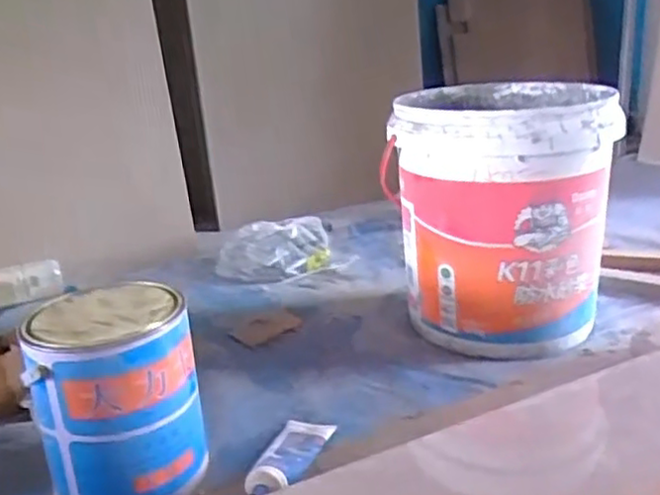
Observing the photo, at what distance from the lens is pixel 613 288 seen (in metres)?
1.107

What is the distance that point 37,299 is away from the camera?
1.241 metres

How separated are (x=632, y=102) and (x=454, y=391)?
64.01 inches

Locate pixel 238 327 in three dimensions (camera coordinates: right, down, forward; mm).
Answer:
(-143, 125, 1085)

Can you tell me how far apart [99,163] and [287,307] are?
0.522m

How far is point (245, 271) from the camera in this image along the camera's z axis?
4.205ft

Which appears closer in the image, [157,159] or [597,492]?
[597,492]

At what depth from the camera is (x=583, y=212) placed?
89.3 cm

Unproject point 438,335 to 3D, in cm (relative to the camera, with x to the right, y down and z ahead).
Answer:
(15.6, 12.5, 98.5)

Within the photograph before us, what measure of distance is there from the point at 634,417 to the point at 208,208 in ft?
3.752

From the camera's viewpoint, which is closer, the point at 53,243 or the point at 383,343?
the point at 383,343

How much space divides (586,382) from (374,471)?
26.8 cm

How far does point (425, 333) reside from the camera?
1014 millimetres

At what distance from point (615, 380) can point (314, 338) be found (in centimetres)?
44.2

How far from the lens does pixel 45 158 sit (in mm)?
1439

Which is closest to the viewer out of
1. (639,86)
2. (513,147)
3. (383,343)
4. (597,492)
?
(597,492)

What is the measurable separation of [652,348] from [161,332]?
1.919 ft

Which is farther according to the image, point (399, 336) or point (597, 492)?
point (399, 336)

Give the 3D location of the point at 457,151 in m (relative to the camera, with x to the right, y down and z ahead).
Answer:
(0.159, -0.119, 0.859)

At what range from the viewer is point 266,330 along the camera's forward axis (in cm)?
107.6

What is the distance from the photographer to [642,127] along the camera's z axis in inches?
80.89

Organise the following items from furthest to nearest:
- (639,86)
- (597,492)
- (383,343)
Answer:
(639,86), (383,343), (597,492)

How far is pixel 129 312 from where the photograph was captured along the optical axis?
71.1 centimetres
